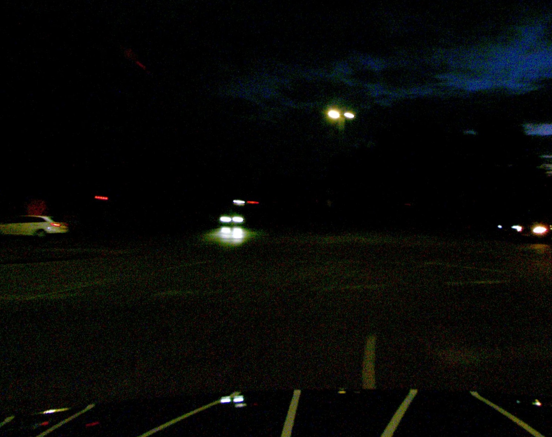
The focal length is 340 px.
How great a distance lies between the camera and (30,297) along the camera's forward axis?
285 inches

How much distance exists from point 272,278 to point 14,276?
272 inches

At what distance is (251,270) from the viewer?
1023 centimetres

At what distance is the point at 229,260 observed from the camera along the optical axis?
12293 mm

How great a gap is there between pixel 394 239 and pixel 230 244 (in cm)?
1011

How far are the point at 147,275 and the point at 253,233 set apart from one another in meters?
18.2

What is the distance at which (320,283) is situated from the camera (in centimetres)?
812

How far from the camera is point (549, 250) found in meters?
13.9

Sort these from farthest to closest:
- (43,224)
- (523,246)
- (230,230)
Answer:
(230,230) > (43,224) > (523,246)

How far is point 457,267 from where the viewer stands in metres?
10.2

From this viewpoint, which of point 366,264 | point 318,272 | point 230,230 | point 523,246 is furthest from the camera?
point 230,230

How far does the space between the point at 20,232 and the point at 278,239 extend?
48.7ft

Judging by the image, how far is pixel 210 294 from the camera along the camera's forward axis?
24.2 feet

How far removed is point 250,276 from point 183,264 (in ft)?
10.9

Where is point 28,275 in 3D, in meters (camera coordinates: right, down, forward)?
(-6.65, 1.52, 9.81)

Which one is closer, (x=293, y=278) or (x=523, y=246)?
(x=293, y=278)

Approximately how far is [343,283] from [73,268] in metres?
8.18

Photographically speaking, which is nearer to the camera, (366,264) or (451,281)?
(451,281)

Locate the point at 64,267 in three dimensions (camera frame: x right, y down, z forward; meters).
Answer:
(-6.43, 1.50, 11.00)

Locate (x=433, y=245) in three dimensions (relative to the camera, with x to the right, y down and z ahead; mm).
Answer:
(7976, 1337, 16875)

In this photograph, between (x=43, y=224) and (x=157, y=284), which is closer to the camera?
(x=157, y=284)

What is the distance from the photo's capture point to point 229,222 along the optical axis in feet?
126

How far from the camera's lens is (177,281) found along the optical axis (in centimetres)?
883
